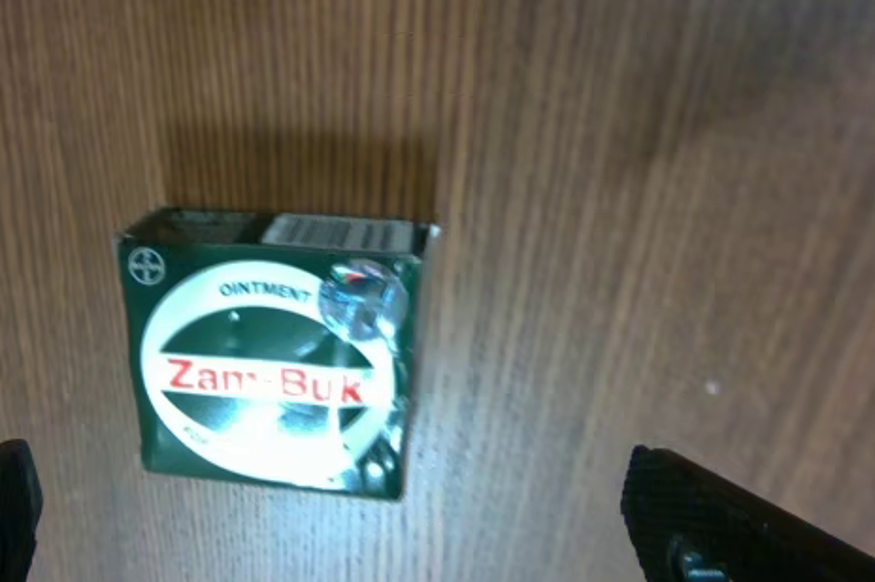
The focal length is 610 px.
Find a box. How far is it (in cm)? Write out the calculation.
Location: (274, 296)
Endpoints: (128, 328), (411, 361)
Apparent span = √((411 - 128)² + (361 - 328)²) = 285 px
True span ≈ 6.2 cm
Depth = focal length × true span / apparent span = 610 × 6.2 / 285 = 13.3 cm
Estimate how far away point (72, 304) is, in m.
0.17
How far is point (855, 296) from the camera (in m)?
0.13
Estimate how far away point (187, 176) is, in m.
0.15
